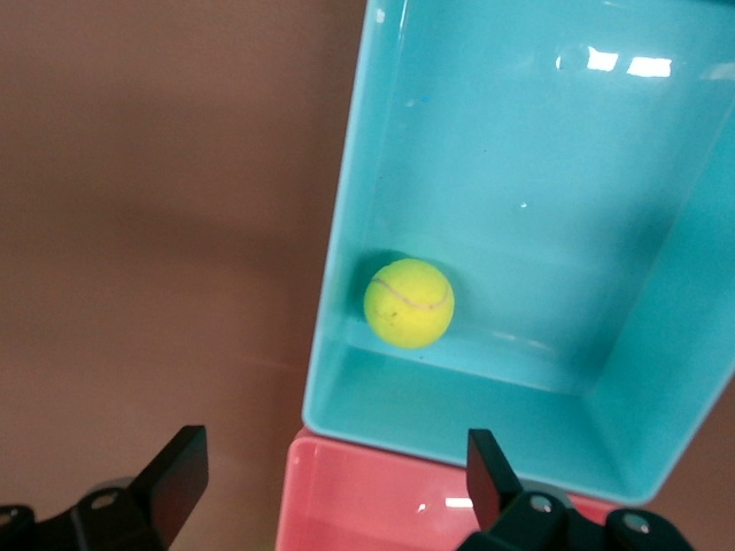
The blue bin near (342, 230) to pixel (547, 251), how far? ~16.7 cm
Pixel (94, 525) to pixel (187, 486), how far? ~3.7 cm
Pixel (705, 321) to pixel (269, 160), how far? ~30.9 cm
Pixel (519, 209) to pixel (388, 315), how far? ~12.3 cm
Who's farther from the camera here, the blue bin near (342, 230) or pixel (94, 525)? The blue bin near (342, 230) is more distant.
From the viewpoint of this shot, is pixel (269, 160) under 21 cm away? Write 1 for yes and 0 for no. 0
